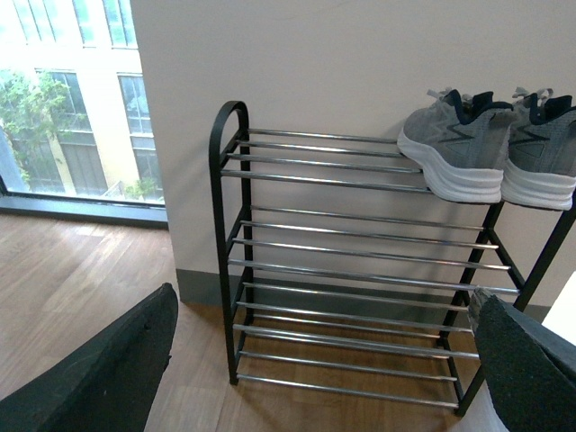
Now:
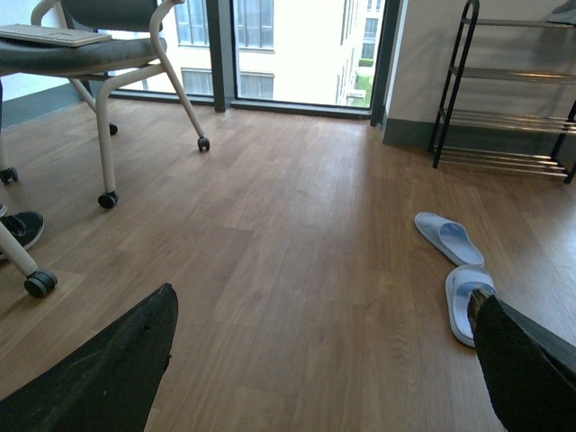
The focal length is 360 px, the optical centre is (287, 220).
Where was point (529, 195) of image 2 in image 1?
hidden
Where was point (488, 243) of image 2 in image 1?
hidden
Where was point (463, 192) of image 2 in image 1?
hidden
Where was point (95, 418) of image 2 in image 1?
on the gripper
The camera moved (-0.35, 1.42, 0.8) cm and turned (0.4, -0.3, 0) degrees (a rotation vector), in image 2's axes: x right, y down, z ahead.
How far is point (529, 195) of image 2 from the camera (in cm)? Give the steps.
Match in image 1: hidden, so can't triangulate
Depth ≈ 122.0 cm
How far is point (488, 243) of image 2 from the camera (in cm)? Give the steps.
Match in image 1: hidden, so can't triangulate
Depth ≈ 99.3 cm
